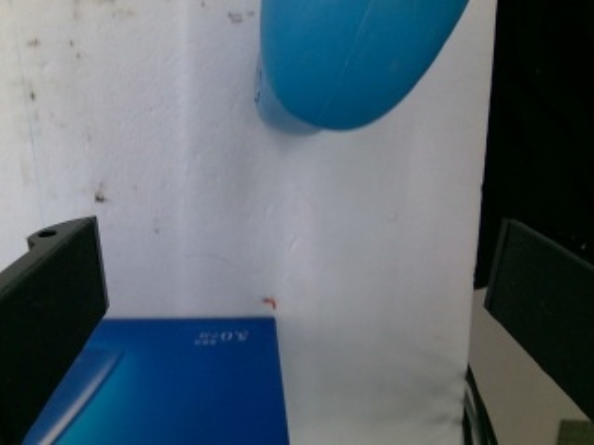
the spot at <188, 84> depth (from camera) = 9.8 in
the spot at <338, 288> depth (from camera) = 11.3 in
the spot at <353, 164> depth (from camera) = 10.7 in
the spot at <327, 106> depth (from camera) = 4.5 in
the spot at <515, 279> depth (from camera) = 3.8 in
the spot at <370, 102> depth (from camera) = 4.4 in
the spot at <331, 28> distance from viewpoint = 3.8 in
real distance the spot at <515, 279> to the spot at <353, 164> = 7.2 in
